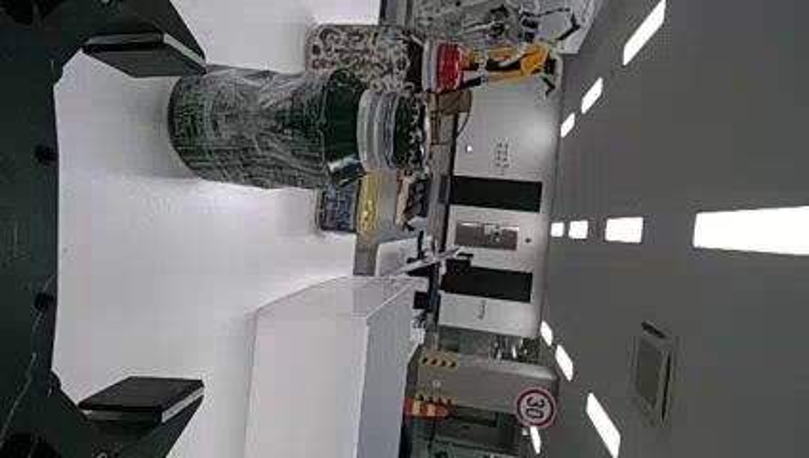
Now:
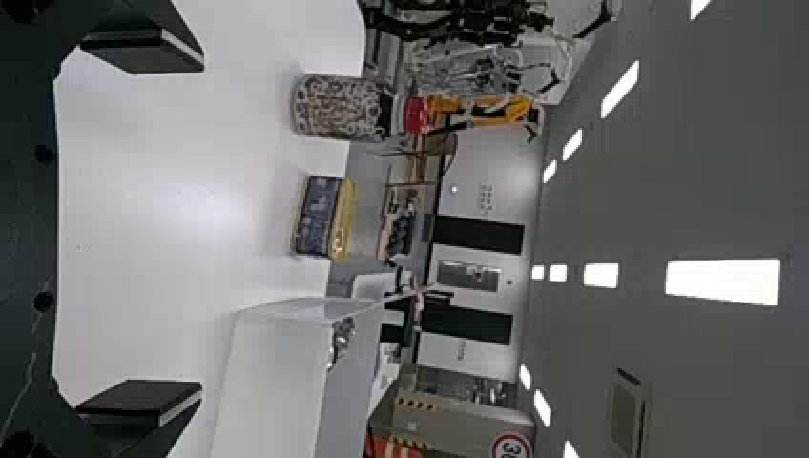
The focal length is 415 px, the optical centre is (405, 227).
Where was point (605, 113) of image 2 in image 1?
[627, 59]
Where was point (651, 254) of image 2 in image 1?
[674, 208]
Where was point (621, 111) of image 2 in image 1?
[643, 57]
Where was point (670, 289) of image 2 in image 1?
[698, 241]
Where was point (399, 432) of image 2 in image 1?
[424, 389]
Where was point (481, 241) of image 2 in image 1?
[499, 200]
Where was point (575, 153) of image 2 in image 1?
[594, 104]
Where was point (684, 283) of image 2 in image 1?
[713, 235]
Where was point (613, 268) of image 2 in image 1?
[636, 222]
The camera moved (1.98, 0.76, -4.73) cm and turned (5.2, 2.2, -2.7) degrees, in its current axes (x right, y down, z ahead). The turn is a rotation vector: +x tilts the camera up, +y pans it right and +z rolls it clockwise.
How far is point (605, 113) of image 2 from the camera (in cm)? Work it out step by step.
In image 1: (627, 59)
Lens distortion: small
Corrected for the turn = (627, 59) rotated by (-5.2, -2.2, 2.7) degrees = (607, 114)
Parallax in x = 607 - 605 = 2 px, too small to triangulate
Depth by eye ≈ 598.5 cm
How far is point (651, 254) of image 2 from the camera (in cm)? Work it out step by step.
In image 1: (674, 208)
Lens distortion: small
Corrected for the turn = (674, 208) rotated by (-5.2, -2.2, 2.7) degrees = (652, 258)
Parallax in y = 258 - 254 = 4 px, too small to triangulate
Depth by eye ≈ 390.6 cm
